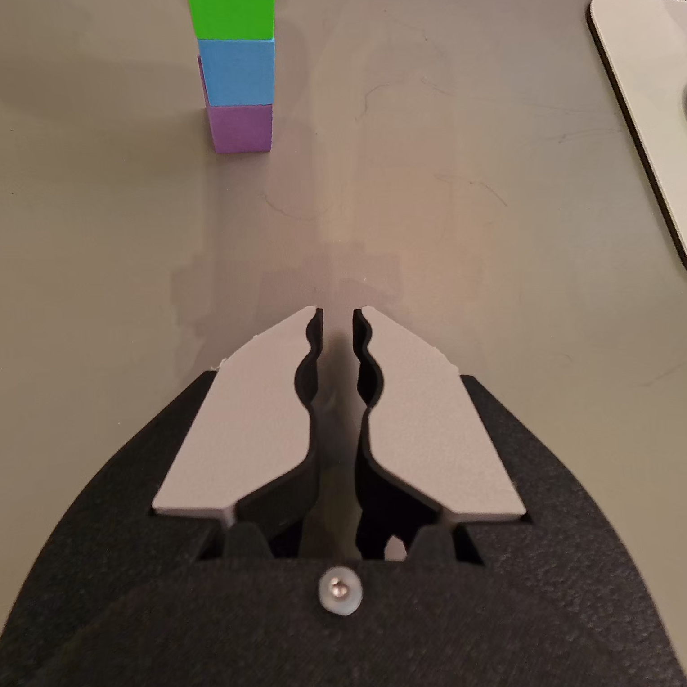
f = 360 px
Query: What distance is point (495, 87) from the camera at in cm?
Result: The camera is 20.9 cm from point (495, 87).
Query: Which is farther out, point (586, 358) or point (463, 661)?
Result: The farther one is point (586, 358).
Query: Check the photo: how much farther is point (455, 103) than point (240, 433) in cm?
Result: Approximately 12.4 cm.
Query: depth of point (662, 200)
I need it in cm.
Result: Depth: 21.7 cm.
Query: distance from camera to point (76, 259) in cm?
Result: Point (76, 259) sits about 13.8 cm away.
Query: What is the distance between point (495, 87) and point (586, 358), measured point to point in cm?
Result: It's about 16.1 cm.
